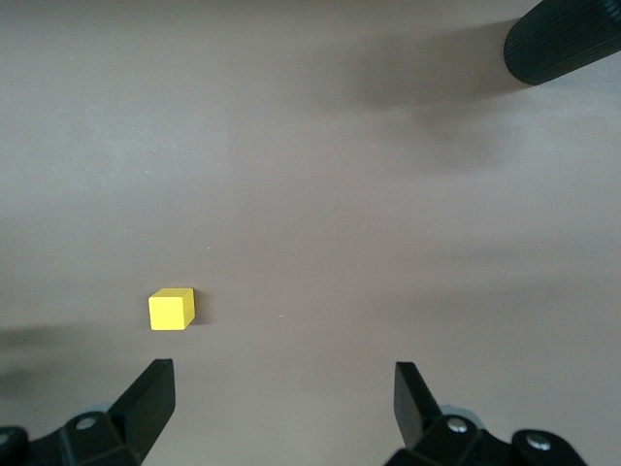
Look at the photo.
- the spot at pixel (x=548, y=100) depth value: 534 millimetres
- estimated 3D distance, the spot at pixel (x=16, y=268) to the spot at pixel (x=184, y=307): 283 millimetres
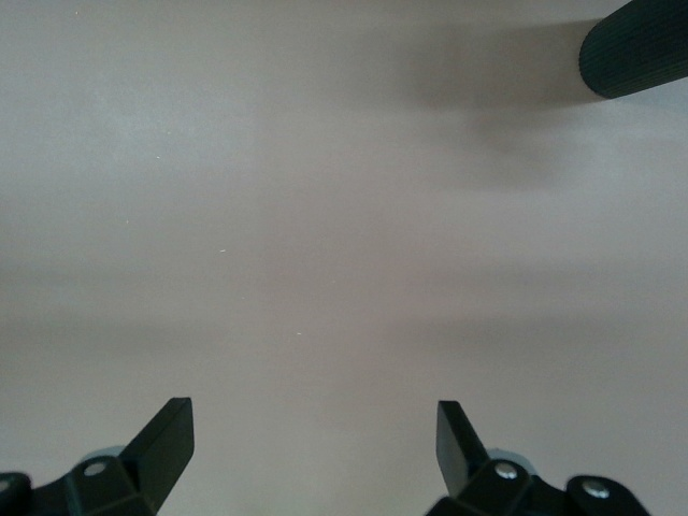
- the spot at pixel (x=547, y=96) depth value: 517 millimetres
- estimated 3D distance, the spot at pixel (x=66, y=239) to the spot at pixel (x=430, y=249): 486 millimetres
